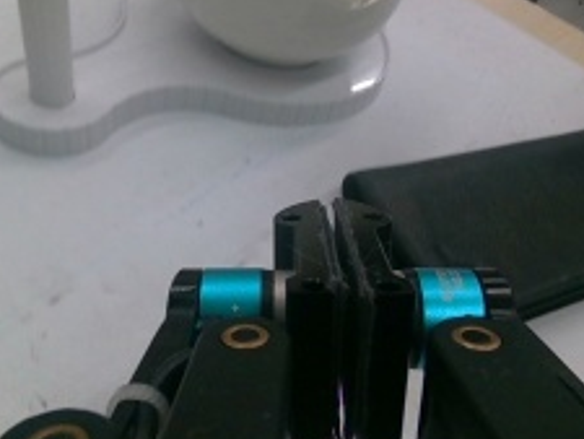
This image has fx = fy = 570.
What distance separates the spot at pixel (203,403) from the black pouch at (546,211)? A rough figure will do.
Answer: about 26 cm
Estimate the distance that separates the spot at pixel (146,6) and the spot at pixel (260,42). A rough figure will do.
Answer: about 9 cm
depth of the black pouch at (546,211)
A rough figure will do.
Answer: about 29 cm
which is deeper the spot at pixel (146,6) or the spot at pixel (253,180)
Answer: the spot at pixel (146,6)
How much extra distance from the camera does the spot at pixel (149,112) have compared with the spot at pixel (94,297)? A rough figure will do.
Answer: about 8 cm
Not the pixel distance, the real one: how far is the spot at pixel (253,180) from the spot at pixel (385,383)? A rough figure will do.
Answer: about 20 cm
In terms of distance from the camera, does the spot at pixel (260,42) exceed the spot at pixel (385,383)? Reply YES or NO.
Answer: YES
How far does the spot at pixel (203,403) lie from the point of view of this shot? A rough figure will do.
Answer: about 6 cm
